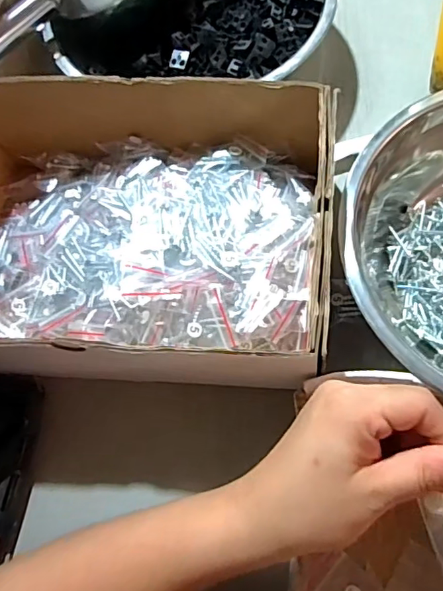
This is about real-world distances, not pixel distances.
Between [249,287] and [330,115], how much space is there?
5.10 inches

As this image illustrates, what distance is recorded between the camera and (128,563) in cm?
26.5

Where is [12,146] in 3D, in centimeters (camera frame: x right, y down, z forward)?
(-17.0, -12.6, 45.5)

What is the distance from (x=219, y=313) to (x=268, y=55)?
21.9 cm

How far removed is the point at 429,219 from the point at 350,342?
12.0 centimetres

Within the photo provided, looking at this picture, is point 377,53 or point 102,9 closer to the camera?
point 102,9

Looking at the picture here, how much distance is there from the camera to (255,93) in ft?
1.200

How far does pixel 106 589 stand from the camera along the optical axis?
0.263m

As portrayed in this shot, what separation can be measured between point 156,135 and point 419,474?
1.050ft

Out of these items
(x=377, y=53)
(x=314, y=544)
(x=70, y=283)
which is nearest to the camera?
(x=314, y=544)

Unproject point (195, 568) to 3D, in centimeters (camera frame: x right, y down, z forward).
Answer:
(-1.0, 13.0, 25.2)

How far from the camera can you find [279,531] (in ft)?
0.780

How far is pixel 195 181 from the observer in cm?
37.1

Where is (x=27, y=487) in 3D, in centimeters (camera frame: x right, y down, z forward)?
(-12.9, 13.1, 37.8)

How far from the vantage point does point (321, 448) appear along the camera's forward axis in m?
0.240

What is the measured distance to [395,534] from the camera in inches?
12.75

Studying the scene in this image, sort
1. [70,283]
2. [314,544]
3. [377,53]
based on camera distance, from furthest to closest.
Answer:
[377,53] > [70,283] > [314,544]

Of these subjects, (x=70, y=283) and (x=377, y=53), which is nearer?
(x=70, y=283)

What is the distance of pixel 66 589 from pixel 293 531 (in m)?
0.119

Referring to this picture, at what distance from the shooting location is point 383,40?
0.478m

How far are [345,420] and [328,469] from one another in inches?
0.94

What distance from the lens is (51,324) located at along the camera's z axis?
0.392m
